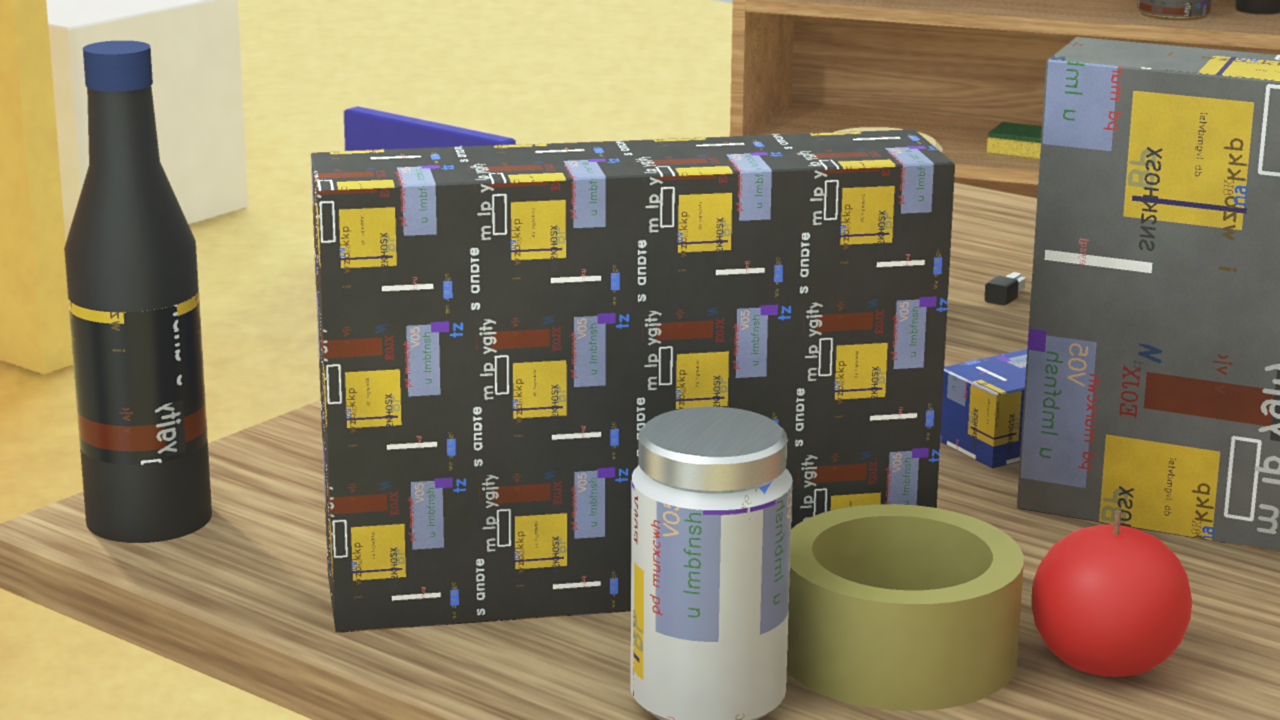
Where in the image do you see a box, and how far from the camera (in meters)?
(601,329), 0.994 meters

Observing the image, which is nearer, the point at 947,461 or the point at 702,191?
the point at 702,191

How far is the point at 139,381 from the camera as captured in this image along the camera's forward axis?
1.081m

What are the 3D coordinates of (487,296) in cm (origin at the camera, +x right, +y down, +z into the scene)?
(-6.4, -2.7, 98.0)

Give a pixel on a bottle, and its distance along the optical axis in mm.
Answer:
(135, 318), 1070 mm

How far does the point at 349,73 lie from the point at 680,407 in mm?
4906

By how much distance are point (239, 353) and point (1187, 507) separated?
289.3cm

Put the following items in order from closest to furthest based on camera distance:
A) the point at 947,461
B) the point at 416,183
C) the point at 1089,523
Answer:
the point at 416,183 → the point at 1089,523 → the point at 947,461

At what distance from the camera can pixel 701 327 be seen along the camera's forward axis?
1002 mm

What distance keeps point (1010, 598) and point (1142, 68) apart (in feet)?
0.856

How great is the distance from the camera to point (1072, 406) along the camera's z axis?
1.124m

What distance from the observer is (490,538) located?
101.7 cm

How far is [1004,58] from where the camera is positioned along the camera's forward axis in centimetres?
301.0

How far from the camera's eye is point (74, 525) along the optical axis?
1.126 meters

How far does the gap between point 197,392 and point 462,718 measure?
0.245 metres

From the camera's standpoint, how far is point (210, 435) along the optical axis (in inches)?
138.34

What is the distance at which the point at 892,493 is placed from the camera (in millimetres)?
1045

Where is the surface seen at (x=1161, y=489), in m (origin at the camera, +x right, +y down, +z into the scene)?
(0.249, 0.062, 1.120)

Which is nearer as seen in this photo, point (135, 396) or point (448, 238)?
point (448, 238)
